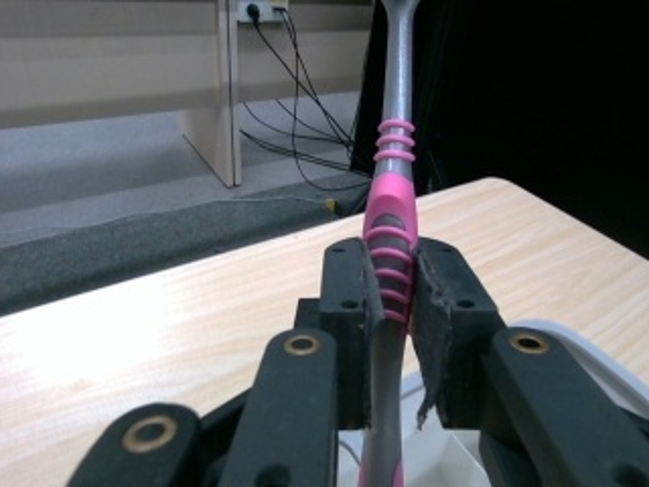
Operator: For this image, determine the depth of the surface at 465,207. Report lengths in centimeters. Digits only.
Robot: 49
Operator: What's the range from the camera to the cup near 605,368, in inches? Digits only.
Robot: 7
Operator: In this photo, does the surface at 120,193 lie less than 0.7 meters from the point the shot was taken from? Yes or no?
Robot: no
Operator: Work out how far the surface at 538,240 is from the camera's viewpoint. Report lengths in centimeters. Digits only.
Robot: 45
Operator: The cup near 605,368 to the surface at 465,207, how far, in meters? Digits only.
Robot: 0.33
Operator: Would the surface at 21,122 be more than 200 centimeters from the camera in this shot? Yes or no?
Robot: no
